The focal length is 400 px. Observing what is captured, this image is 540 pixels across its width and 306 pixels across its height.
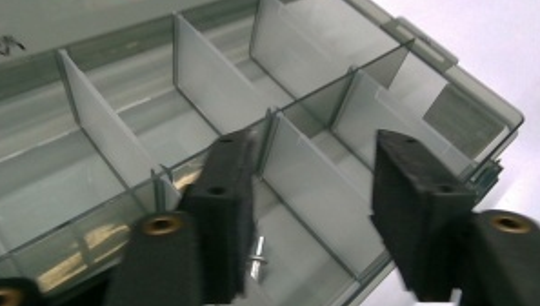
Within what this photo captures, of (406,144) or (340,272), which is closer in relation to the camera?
(406,144)

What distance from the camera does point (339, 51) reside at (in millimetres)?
227

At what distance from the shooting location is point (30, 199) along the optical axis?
0.151 metres

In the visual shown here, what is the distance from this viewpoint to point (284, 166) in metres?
0.157

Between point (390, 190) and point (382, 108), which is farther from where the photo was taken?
point (382, 108)

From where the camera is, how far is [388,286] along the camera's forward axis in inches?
6.16

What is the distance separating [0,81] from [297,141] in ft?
0.339

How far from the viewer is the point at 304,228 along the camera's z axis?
6.47 inches

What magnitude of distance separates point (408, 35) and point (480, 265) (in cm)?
15.9

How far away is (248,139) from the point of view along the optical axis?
99 mm

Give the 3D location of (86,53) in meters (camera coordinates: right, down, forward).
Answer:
(-0.069, -0.037, 0.152)

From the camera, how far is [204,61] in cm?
16.7

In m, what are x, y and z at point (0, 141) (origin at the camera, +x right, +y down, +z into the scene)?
(-0.108, -0.005, 0.163)

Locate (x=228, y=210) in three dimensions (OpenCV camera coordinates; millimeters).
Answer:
(-8, 11, 74)

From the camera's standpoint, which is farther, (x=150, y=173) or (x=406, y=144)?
(x=150, y=173)

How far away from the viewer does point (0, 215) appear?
5.72 inches

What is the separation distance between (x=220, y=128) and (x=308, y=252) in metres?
0.069

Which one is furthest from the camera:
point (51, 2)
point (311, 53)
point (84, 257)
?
point (51, 2)

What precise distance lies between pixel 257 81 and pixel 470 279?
16.4cm

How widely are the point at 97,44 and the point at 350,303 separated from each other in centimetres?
12.9

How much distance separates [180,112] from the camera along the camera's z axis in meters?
0.190

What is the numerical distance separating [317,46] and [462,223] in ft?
0.417

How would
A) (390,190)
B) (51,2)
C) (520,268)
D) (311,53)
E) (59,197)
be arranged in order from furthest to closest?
(51,2) > (311,53) > (59,197) > (390,190) > (520,268)
